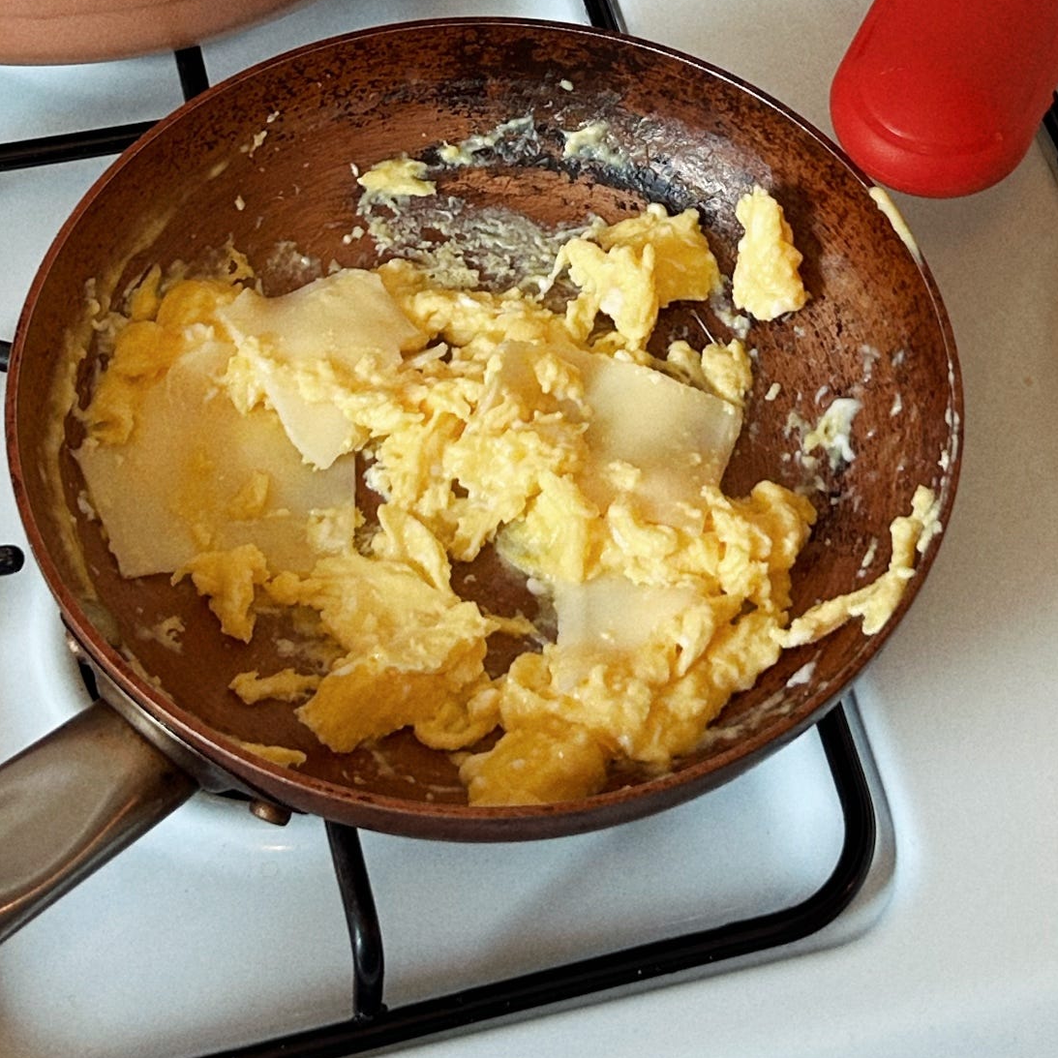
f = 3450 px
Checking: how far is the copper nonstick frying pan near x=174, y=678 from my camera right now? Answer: About 67.9 cm
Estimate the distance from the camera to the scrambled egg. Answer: About 70.5 cm
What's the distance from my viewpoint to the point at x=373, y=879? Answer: About 68.4 cm
